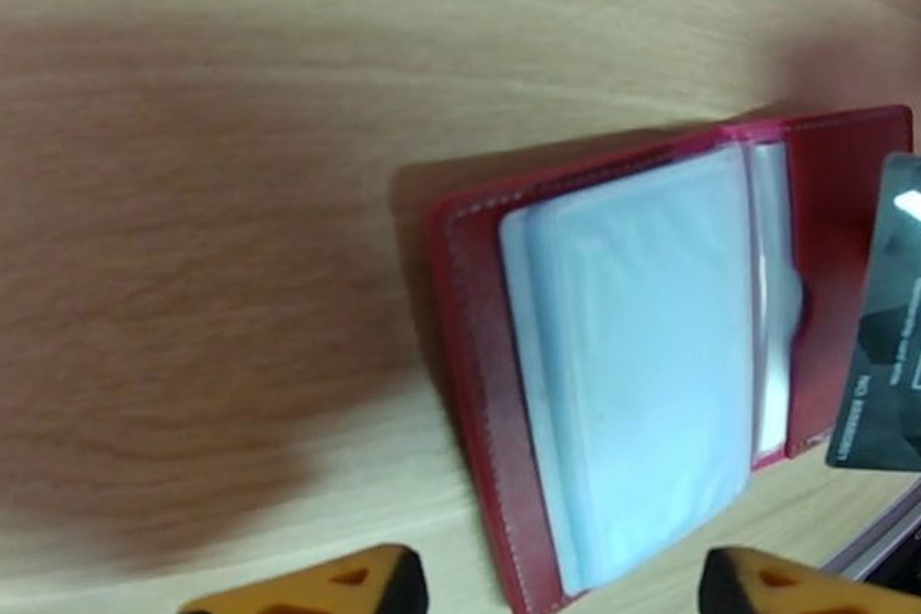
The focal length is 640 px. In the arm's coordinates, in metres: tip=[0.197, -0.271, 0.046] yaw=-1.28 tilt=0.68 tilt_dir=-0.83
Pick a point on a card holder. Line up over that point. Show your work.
Card holder: pixel (832, 154)
Going straight down, the gripper lands at: (447, 472)
Error right in the picture ≈ 0.110 m
Error up in the picture ≈ 0.064 m
Picture right, in the arm's axes = (cos(yaw), sin(yaw)) = (cos(-1.28), sin(-1.28)) = (0.287, -0.958)
Picture up, in the arm's axes = (-sin(yaw), cos(yaw)) = (0.958, 0.287)
Move = error right · picture right + error up · picture up = 0.110 · (0.287, -0.958) + 0.064 · (0.958, 0.287) = (0.093, -0.087) m
New position = tip + move = (0.197, -0.271) + (0.093, -0.087) = (0.290, -0.358) m
Distance to move = √(0.093² + (-0.087)²) = 0.127 m
Lined up already (within 0.02 m)? 0.127 ≥ 0.02, so no
